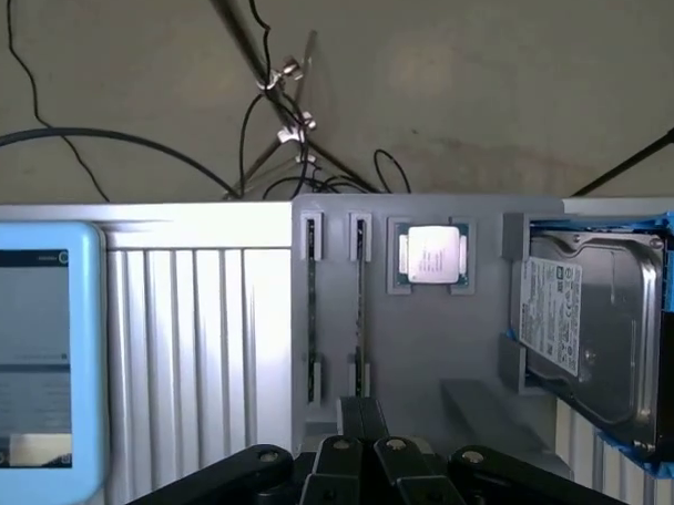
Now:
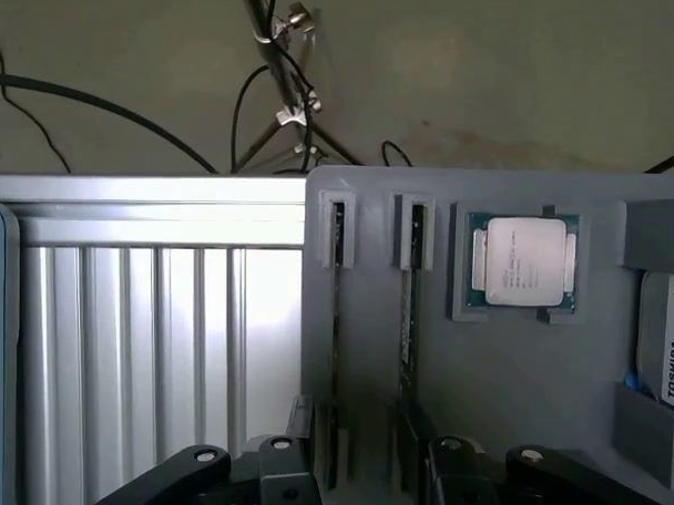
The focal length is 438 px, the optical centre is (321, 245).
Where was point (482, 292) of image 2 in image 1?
[406, 275]
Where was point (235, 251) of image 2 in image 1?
[246, 251]
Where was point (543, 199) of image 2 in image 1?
[448, 213]
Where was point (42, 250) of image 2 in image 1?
[118, 253]
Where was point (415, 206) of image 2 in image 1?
[359, 221]
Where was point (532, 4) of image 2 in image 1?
[509, 21]
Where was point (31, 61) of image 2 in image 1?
[59, 86]
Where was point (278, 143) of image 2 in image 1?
[281, 155]
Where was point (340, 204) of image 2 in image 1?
[312, 220]
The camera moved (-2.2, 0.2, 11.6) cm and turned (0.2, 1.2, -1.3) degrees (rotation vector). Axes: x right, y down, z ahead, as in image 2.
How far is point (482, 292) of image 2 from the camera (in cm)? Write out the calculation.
Match in image 1: (406, 275)
Lens distortion: small
Corrected for the turn = (406, 275) rotated by (-0.2, -1.2, 1.3) degrees = (396, 278)
Disparity in x = 396 - 482 = -86 px
Pixels from centre = 396 - 321 = 75 px
Depth = (focal length × move right - pixels from centre × move ahead) / disparity = (438 × (-2.2) - 75 × 11.6) / (-86) = (-963.6 - 870) / (-86) = -1833.6 / (-86) = 21.3 cm
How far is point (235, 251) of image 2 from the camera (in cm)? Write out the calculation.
Match in image 1: (246, 251)
Lens distortion: small
Corrected for the turn = (246, 251) rotated by (-0.2, -1.2, 1.3) degrees = (236, 251)
Disparity in x = 236 - 235 = 1 px, too small to triangulate
Depth by eye ≈ 23.1 cm
